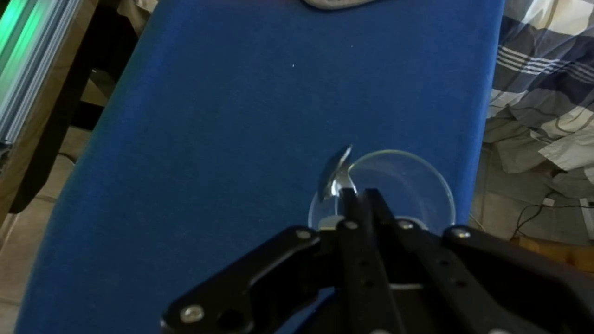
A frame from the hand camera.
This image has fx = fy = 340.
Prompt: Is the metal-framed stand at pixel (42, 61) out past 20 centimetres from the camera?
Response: Yes

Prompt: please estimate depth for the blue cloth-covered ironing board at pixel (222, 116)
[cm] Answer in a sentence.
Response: The distance from the camera to the blue cloth-covered ironing board at pixel (222, 116) is 30.1 centimetres.

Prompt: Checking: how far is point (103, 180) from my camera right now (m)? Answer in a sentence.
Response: The distance from the camera to point (103, 180) is 0.272 metres.

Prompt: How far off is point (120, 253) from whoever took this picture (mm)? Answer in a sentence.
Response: From the viewpoint of this photo, point (120, 253) is 261 millimetres away.

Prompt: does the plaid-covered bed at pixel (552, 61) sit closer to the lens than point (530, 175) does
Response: Yes

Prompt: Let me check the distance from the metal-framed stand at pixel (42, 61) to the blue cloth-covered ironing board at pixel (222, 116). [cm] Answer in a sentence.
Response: The blue cloth-covered ironing board at pixel (222, 116) lies at a distance from the metal-framed stand at pixel (42, 61) of about 22.2 centimetres.

